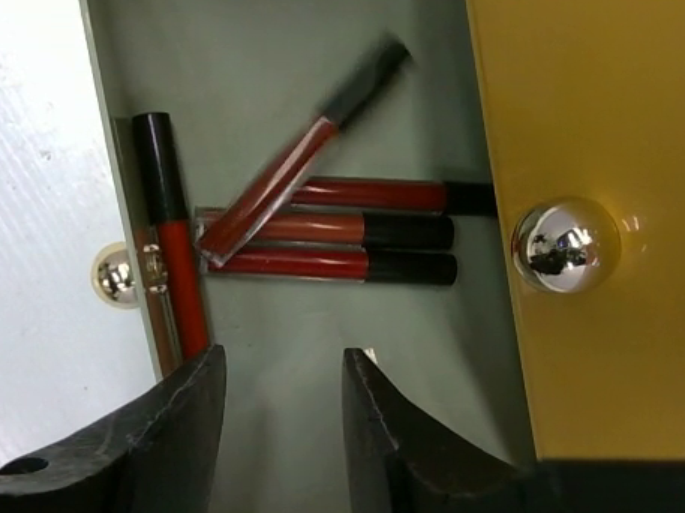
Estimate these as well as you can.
> How far should the end effector advance along its axis to be level with the lip-gloss tube at (272, 188) (meters)? No need to be exact.
0.09 m
